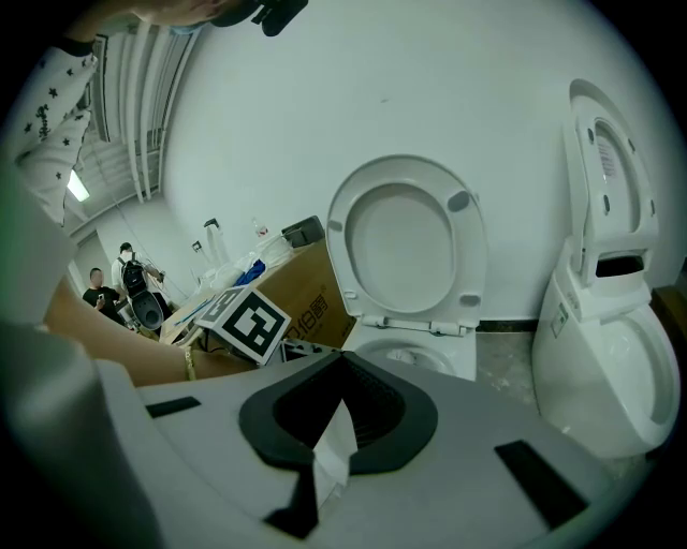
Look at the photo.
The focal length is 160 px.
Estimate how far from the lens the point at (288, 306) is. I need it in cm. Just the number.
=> 52.8
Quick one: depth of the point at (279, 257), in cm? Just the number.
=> 57.5
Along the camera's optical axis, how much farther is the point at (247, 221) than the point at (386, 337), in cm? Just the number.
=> 57.6
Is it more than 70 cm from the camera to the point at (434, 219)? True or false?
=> false
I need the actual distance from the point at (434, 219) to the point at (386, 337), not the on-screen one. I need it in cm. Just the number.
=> 33.9
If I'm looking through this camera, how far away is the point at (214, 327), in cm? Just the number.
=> 12.1
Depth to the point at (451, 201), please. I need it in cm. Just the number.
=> 23.5
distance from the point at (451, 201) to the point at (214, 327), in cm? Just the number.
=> 36.9
